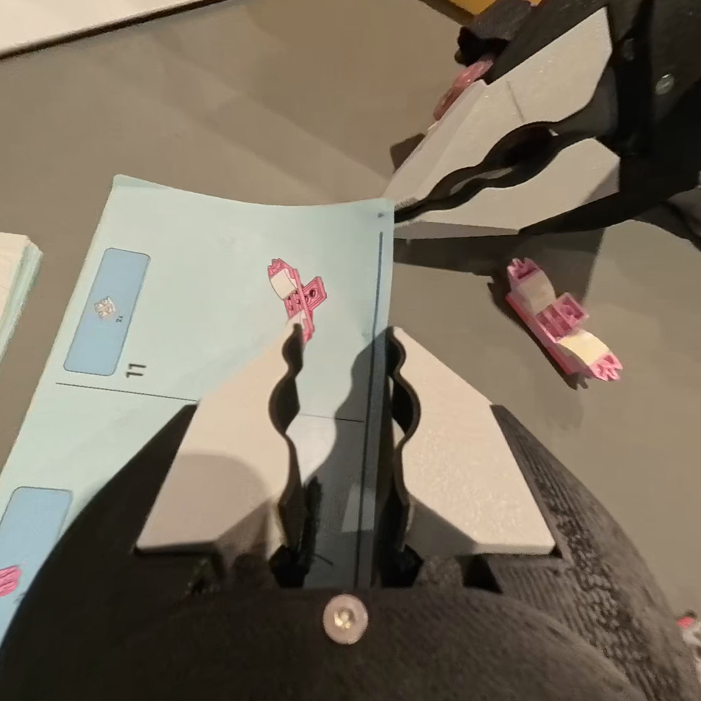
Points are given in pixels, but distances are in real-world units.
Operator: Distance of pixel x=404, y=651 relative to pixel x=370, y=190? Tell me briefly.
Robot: 19.5 cm
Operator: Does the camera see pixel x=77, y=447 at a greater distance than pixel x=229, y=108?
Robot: No
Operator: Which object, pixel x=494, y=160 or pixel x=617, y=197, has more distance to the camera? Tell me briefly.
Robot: Pixel x=494, y=160, by depth.
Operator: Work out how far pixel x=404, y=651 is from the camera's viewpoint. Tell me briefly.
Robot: Depth: 4.5 cm.
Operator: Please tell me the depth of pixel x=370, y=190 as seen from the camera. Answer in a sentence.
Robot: It's 19.8 cm away.
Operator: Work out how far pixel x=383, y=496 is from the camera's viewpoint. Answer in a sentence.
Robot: The depth is 14.0 cm.
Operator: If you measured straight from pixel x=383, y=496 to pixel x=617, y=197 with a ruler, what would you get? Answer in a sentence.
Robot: It comes to 15.6 cm.
